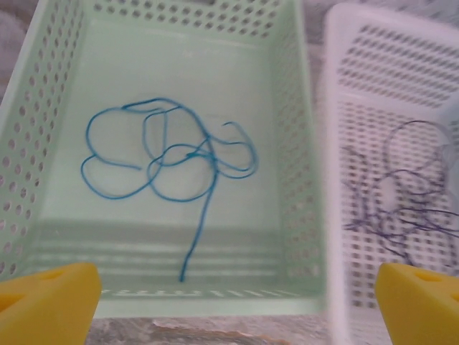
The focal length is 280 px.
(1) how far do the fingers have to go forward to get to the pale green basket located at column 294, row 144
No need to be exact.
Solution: For the fingertips to be even with the pale green basket located at column 294, row 144, the arm must advance 0.20 meters.
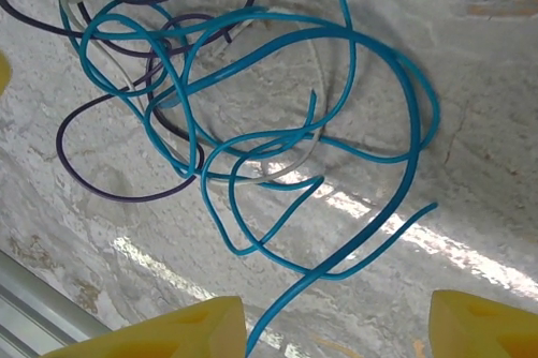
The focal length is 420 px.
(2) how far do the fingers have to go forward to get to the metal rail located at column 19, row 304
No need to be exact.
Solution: For the fingertips to be even with the metal rail located at column 19, row 304, the arm must advance 0.11 meters.
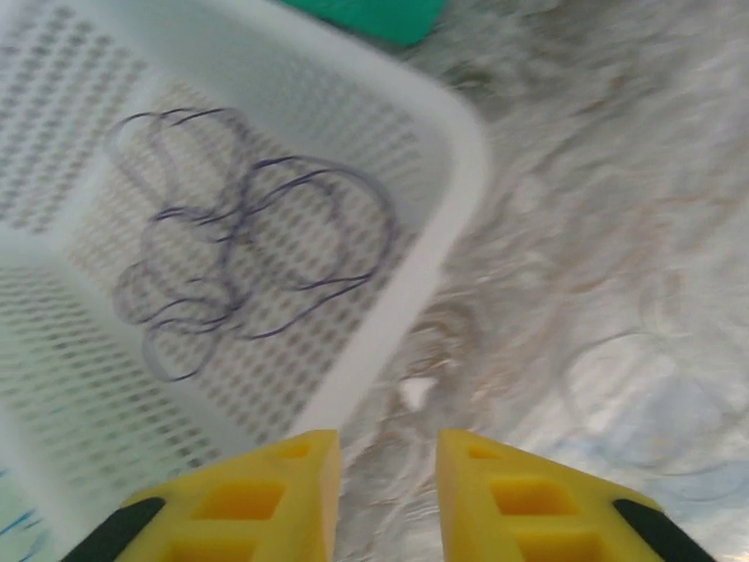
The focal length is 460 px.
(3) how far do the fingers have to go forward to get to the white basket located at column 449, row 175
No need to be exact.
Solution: For the fingertips to be even with the white basket located at column 449, row 175, the arm must advance 0.11 meters.
